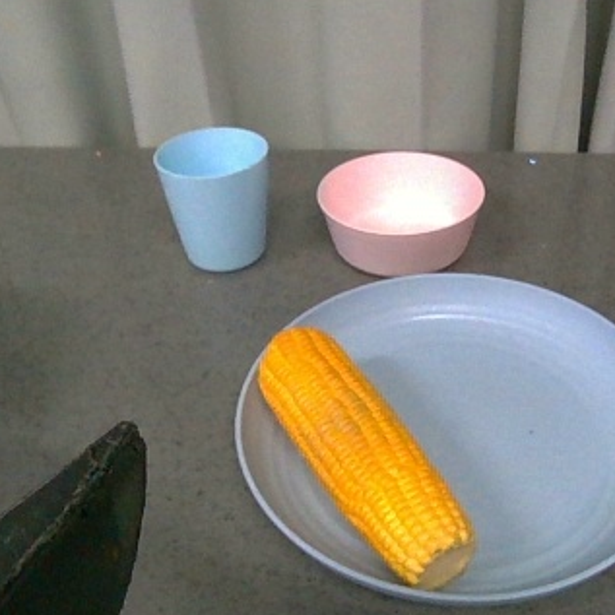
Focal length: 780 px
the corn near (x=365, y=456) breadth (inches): 1.8
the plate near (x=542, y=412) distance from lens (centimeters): 42.6
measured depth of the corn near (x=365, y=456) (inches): 13.5
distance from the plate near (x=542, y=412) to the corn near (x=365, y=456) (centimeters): 12.6
